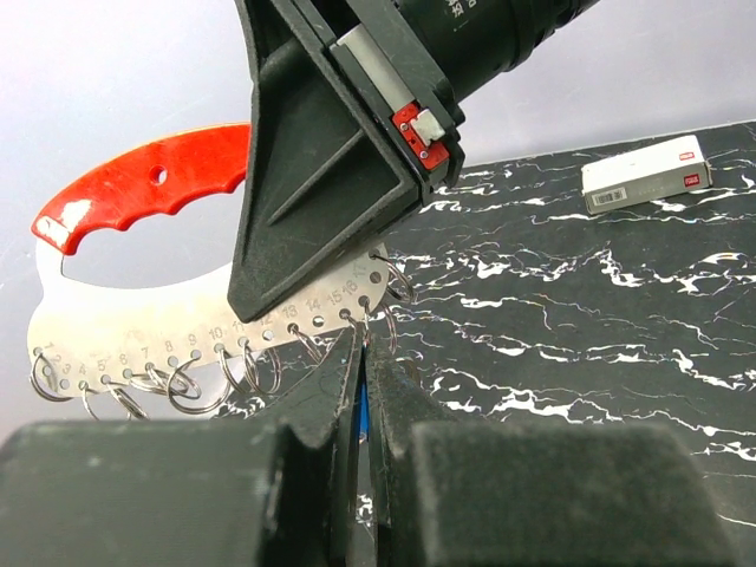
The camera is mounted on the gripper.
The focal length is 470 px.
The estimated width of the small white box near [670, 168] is 6 centimetres.
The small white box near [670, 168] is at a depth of 46 centimetres.
